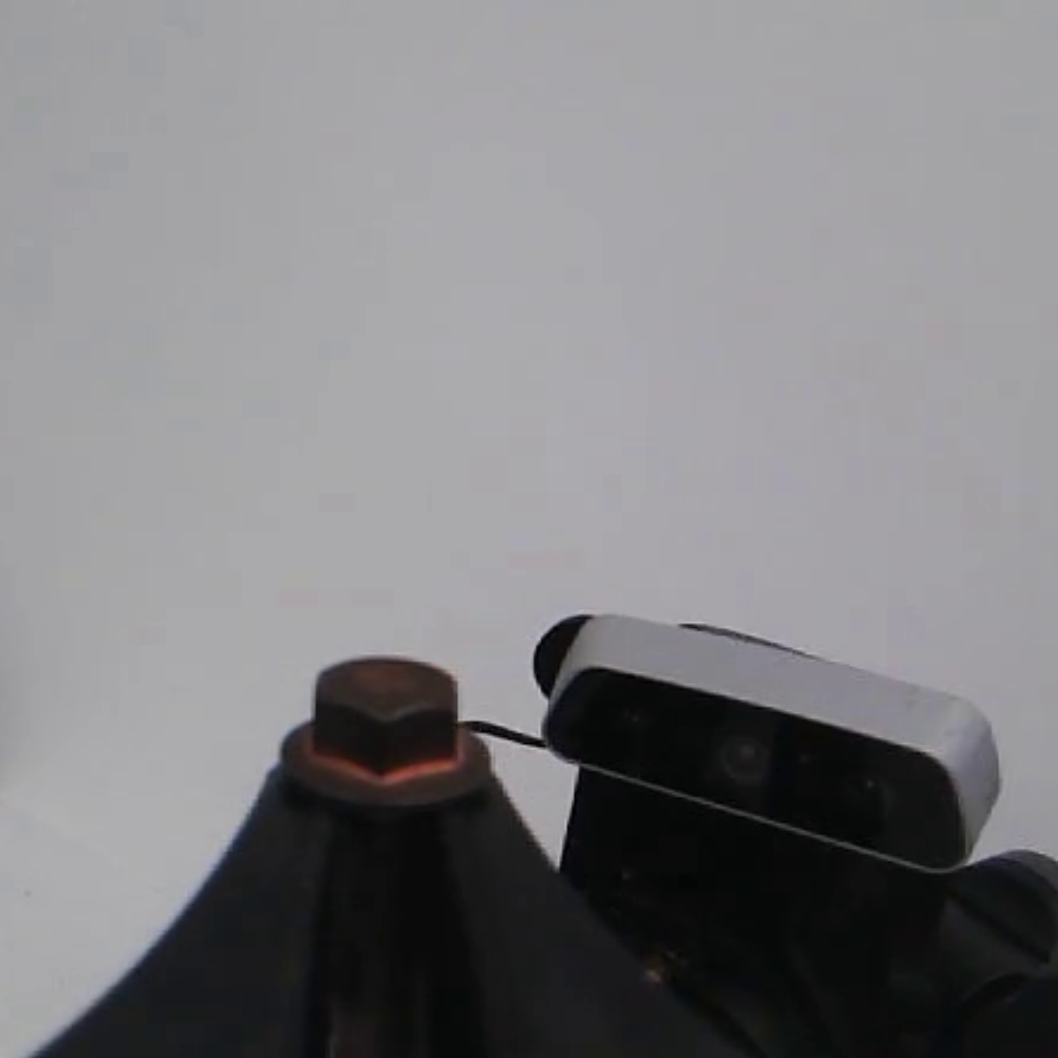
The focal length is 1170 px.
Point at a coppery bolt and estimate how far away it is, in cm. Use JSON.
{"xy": [385, 710], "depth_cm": 10.5}
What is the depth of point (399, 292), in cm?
69.8
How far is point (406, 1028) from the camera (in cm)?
11.0
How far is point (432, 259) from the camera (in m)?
0.689
